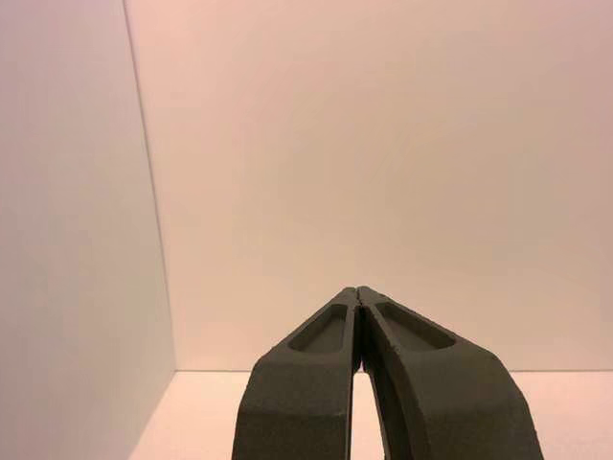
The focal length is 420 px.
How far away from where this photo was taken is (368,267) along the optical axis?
0.628m

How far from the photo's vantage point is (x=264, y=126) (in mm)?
580

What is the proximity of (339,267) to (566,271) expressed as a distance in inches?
13.59

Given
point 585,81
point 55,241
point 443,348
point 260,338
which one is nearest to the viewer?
point 443,348

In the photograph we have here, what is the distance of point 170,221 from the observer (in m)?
0.642

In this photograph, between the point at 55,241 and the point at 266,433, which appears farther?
the point at 55,241

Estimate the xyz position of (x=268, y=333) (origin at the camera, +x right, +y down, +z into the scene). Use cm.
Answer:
(-6.1, 16.9, 68.4)

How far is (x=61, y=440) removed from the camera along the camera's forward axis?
0.451m

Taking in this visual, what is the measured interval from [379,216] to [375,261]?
0.233 ft

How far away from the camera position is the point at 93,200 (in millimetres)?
500

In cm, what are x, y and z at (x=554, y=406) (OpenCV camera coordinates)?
(37.4, 26.8, 60.0)

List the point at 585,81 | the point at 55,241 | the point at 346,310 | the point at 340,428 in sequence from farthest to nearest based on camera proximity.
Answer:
the point at 585,81, the point at 55,241, the point at 346,310, the point at 340,428

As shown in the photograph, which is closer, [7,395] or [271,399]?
[271,399]

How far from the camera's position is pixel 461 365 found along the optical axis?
0.262 feet

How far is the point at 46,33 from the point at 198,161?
230 mm

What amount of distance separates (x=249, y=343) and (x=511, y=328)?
1.402 ft

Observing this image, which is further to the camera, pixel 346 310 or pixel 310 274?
pixel 310 274

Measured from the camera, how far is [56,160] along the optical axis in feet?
1.454

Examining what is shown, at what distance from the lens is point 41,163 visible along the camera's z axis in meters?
0.422

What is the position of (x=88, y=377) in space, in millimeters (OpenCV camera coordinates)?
(-252, 171, 493)

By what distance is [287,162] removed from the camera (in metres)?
0.591

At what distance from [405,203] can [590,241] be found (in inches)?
11.14

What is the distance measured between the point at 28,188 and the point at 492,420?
456mm
